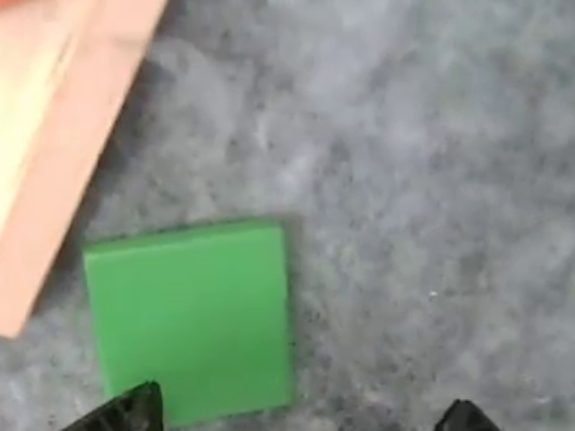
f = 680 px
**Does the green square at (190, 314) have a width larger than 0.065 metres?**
no

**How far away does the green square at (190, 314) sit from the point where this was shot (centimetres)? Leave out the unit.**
12.1

